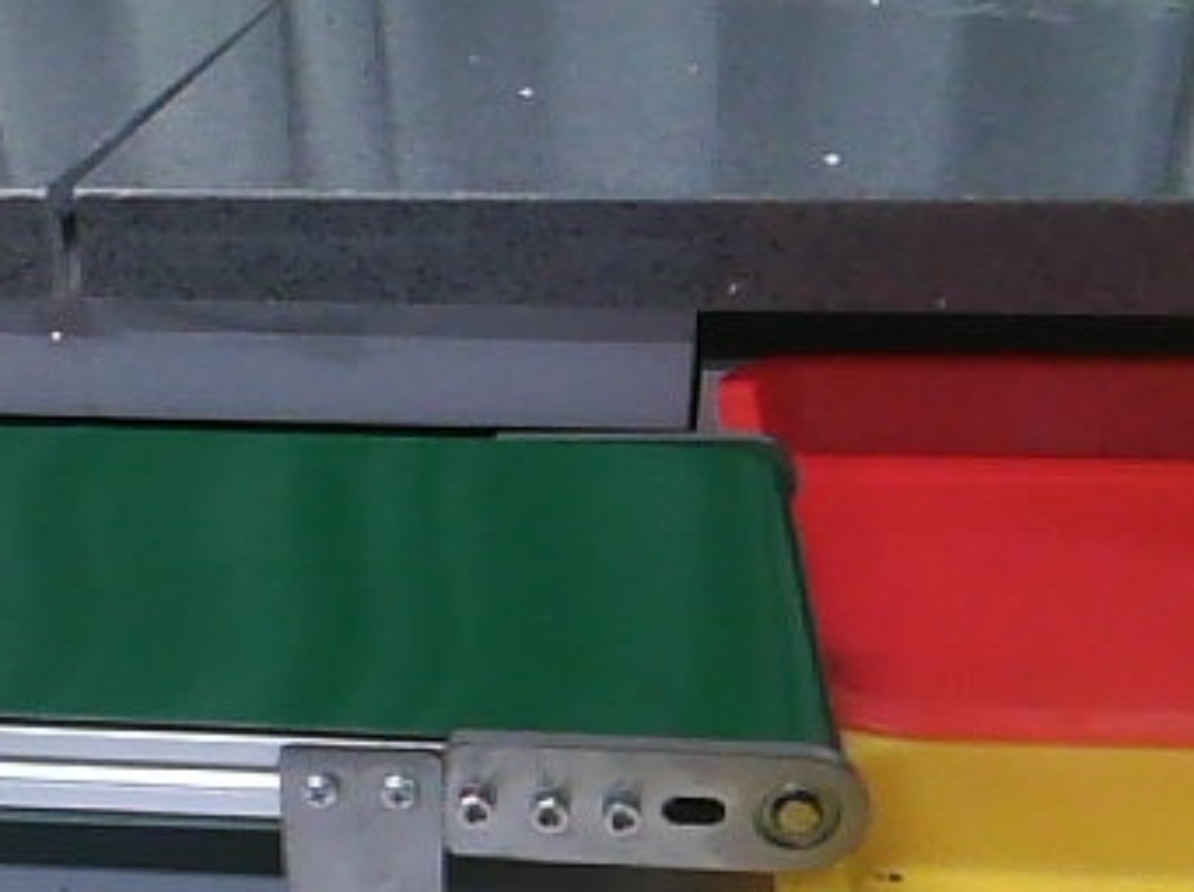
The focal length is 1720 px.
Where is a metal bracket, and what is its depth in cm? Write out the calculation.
Location: (365, 851)
Edge pixels: (287, 882), (441, 878)
Apparent size = sqrt((441 - 287)^2 + (882 - 878)^2) = 154 px
Actual size ≈ 3.2 cm
Distance = focal length * actual size / apparent size = 1720 * 3.2 / 154 = 35.7 cm
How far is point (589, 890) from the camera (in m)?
0.407
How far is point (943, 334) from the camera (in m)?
0.607
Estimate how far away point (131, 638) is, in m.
0.375
